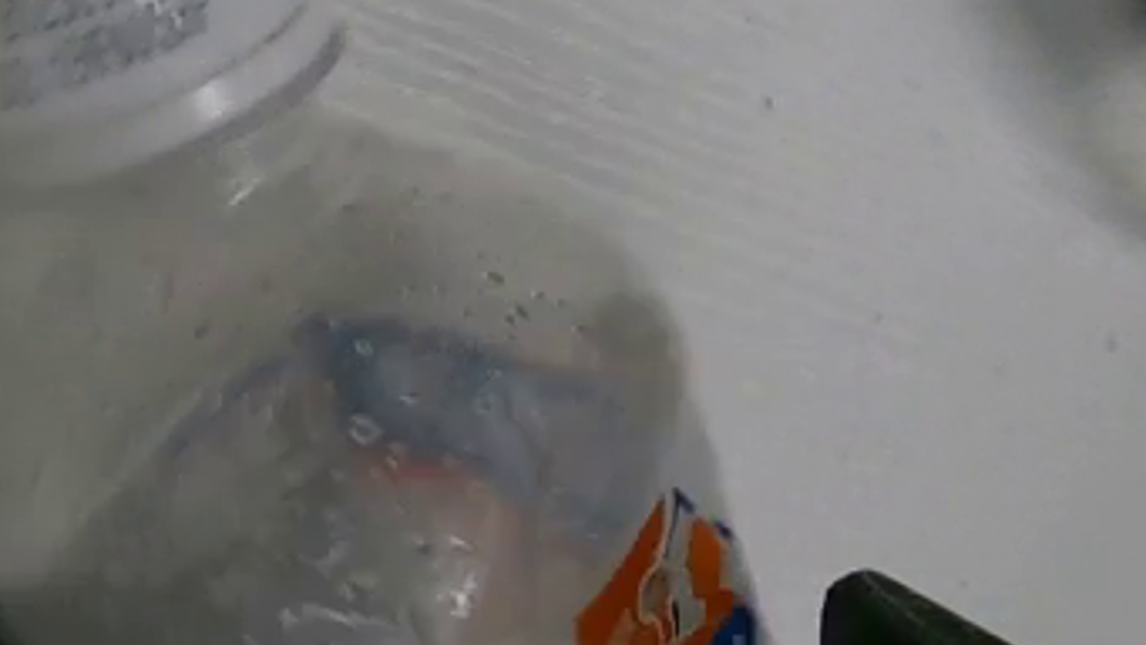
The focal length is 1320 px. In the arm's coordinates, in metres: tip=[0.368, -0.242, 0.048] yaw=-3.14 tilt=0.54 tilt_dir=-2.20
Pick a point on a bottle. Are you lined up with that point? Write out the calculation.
Bottle: at (364, 552)
Where the gripper would land: (421, 595)
Error right in the image ≈ -0.013 m
Error up in the image ≈ 0.021 m
Image right, in the arm's axes = (cos(yaw), sin(yaw)) = (cos(-3.14), sin(-3.14)) = (-1.000, -0.002)
Image up, in the arm's axes = (-sin(yaw), cos(yaw)) = (0.002, -1.000)
Move = error right × image right + error up × image up = -0.013 × (-1.000, -0.002) + 0.021 × (0.002, -1.000) = (0.013, -0.021) m
Target = tip + move = (0.368, -0.242) + (0.013, -0.021) = (0.381, -0.263) m
Length of the move = √(0.013² + (-0.021)²) = 0.025 m
Lined up (within 0.02 m)? 0.025 ≥ 0.02, so no
